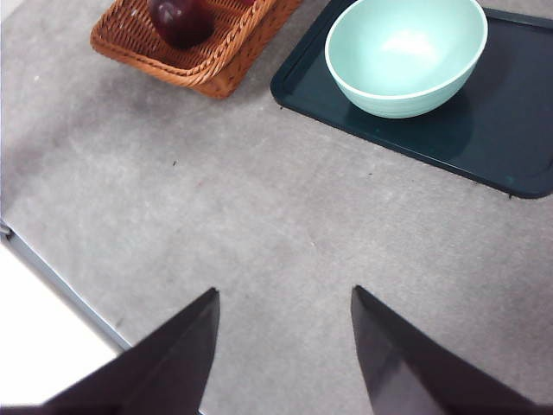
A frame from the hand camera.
Depth reading at the plum at [181, 21]?
Answer: 416 mm.
From where this photo was taken, how far away is the surface at [415, 369]?
Answer: 76 mm.
Tell me the distance between the camera and the bowl at [404, 52].
Answer: 359 mm.
Work out how far the surface at [27, 330] is from the camera's viewpoint.
Answer: 362 mm.
Which is farther away in this picture, the tray at [510, 164] or the basket at [215, 60]?
Answer: The basket.
How far from the camera would you say the surface at [227, 67] is?
Answer: 375 mm.
The surface at [388, 66] or the surface at [449, 182]: which one is nearer the camera?
Answer: The surface at [449, 182].
